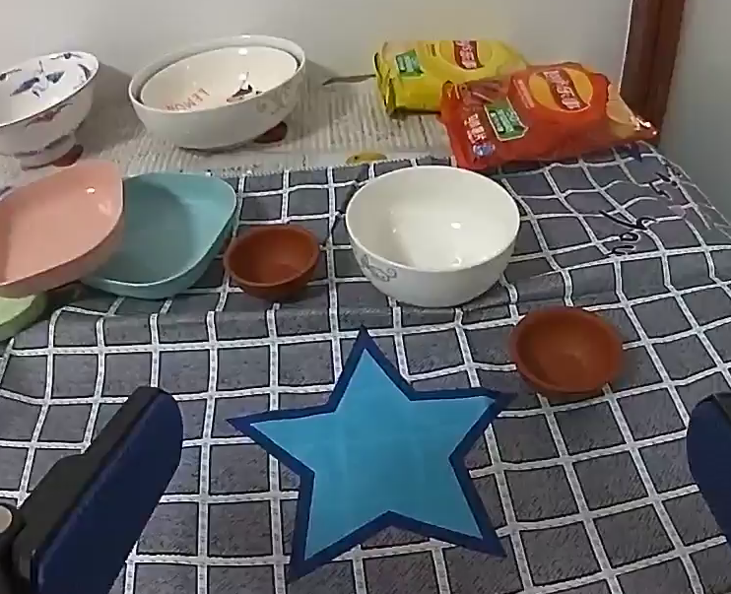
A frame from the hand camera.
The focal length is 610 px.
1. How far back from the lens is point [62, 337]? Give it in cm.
The depth is 41.5 cm.
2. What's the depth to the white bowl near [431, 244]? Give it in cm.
Somewhere near 46.3 cm.
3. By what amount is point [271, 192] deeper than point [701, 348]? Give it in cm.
That's about 16.3 cm.
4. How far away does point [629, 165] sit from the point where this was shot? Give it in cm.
55.2 cm, roughly.
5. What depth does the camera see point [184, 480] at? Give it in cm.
It's 34.7 cm away.
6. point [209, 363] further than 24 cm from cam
Yes
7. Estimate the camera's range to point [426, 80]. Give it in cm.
Approximately 61.0 cm.
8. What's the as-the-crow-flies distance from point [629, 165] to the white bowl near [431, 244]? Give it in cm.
Best guess: 24.4 cm.
